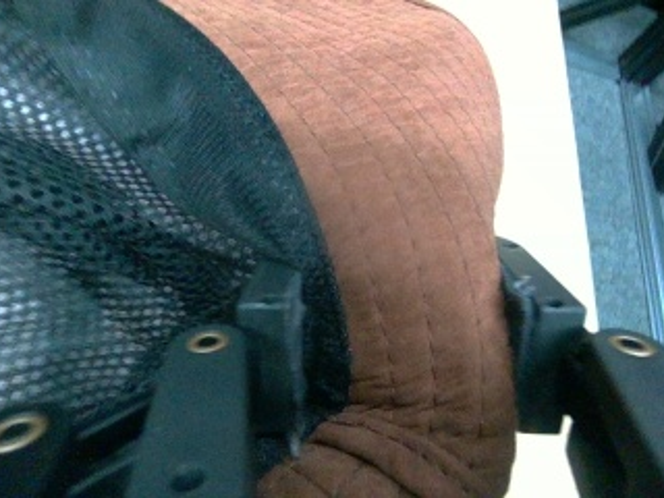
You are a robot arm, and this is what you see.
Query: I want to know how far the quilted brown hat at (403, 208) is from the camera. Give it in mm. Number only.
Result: 85
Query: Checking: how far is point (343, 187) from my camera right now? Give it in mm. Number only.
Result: 86
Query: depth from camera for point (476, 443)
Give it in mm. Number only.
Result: 82
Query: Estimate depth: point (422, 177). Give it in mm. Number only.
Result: 87
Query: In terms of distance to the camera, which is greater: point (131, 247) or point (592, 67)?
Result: point (592, 67)
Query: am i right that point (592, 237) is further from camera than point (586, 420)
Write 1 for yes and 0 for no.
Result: 1
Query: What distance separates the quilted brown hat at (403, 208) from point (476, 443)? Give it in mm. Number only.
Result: 45
